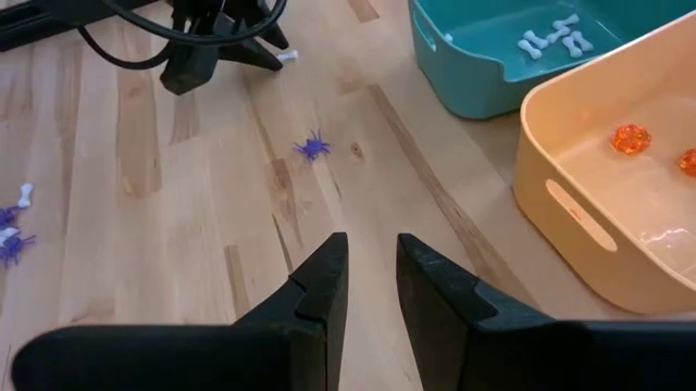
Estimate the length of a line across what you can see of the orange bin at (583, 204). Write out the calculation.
Real size ≈ 14.6 cm
Edges: (605, 55), (605, 297)
Size in the image = 297 - 55 = 242 px
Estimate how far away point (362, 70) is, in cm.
35.6
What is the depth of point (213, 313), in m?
0.247
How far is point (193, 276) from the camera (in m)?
0.264
